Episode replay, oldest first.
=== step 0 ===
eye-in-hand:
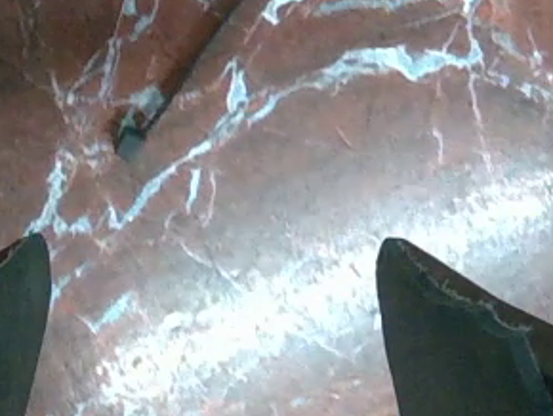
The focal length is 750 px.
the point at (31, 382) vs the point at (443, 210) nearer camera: point at (31, 382)
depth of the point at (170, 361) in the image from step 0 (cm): 21.4
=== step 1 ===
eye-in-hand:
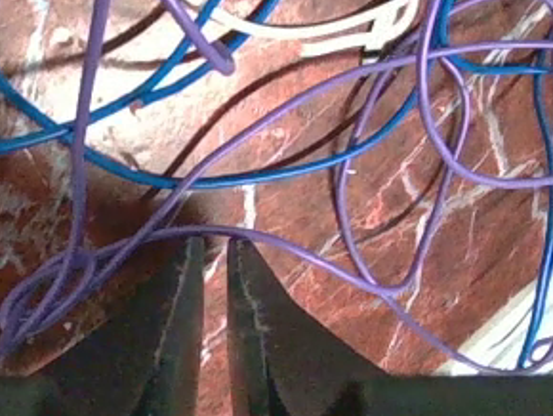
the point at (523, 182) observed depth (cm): 18.1
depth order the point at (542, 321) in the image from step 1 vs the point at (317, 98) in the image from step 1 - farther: point at (542, 321) in the image from step 1
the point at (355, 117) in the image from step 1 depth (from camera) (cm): 16.5
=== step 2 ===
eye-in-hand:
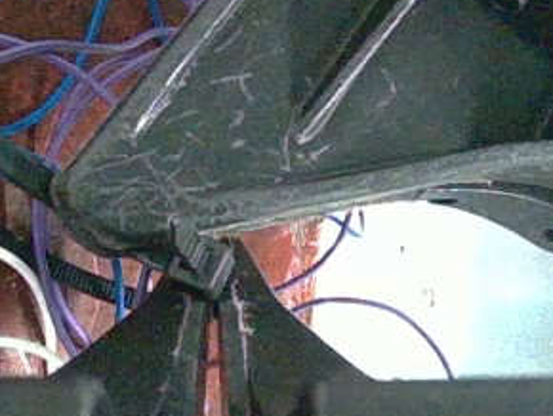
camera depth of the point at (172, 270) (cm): 11.1
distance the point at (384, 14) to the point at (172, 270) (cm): 5.2
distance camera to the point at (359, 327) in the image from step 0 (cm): 22.5
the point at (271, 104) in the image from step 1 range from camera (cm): 15.0
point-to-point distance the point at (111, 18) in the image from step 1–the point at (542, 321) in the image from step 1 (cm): 18.0
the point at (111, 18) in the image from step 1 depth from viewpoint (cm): 12.2
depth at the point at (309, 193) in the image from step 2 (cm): 11.4
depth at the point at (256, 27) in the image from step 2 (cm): 11.4
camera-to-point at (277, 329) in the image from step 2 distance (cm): 9.7
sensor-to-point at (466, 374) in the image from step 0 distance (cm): 10.0
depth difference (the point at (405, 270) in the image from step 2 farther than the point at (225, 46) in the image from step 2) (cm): 19.2
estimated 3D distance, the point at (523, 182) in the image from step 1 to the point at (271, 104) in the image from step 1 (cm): 6.9
